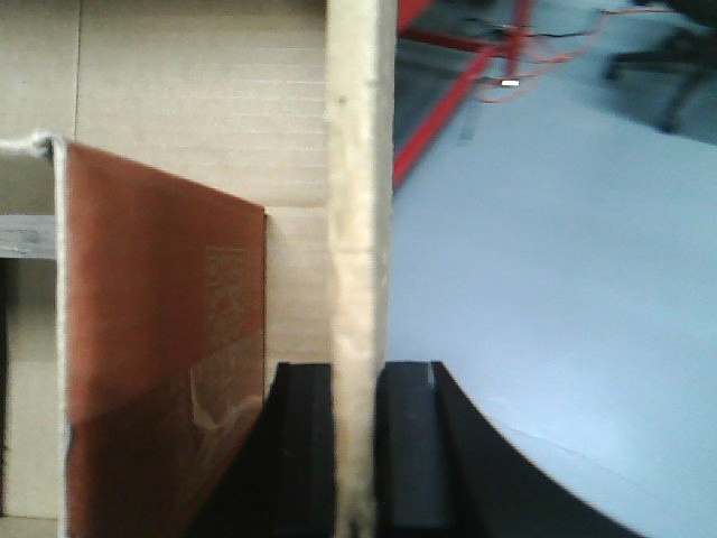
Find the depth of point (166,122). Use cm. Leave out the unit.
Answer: 27.9
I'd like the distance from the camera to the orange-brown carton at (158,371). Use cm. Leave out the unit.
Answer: 14.7
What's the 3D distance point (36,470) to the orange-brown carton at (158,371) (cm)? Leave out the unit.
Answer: 18.7
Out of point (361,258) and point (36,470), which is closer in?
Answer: point (361,258)
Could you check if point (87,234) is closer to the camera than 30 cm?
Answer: yes
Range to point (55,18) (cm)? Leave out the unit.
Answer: 28.1
